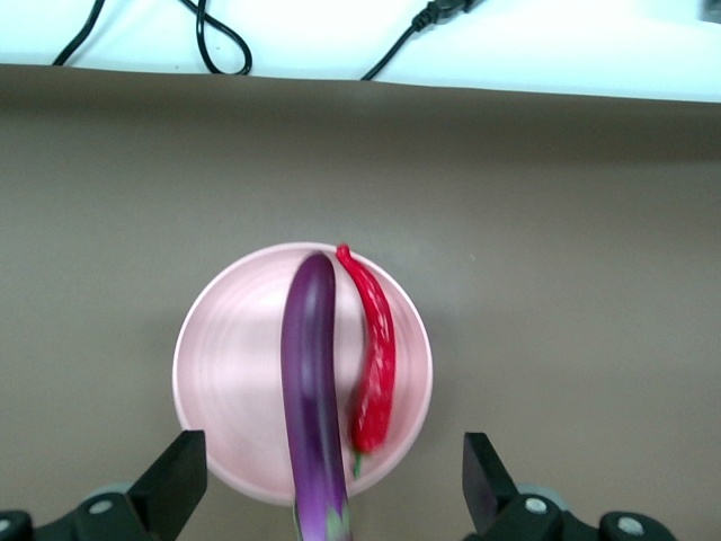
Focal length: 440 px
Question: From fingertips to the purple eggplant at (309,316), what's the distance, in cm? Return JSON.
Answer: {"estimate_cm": 16.8}

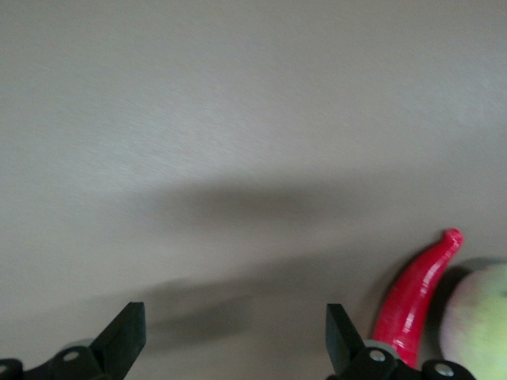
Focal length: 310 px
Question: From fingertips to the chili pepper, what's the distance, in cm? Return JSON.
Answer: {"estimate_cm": 9.6}

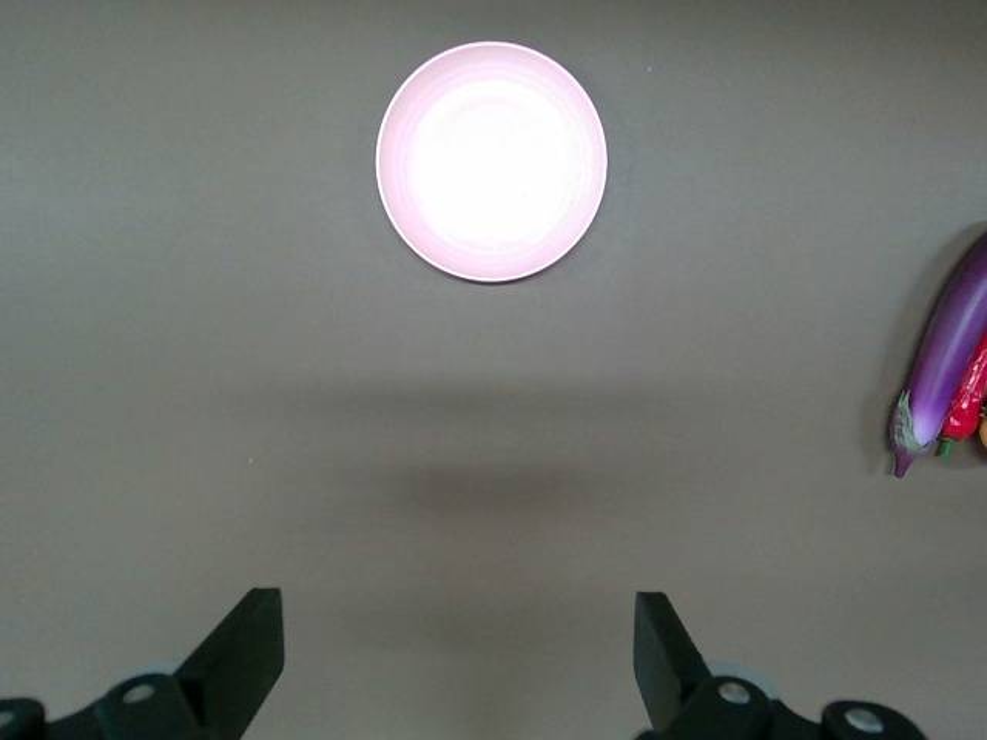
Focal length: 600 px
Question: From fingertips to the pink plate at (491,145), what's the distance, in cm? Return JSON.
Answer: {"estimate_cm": 44.4}

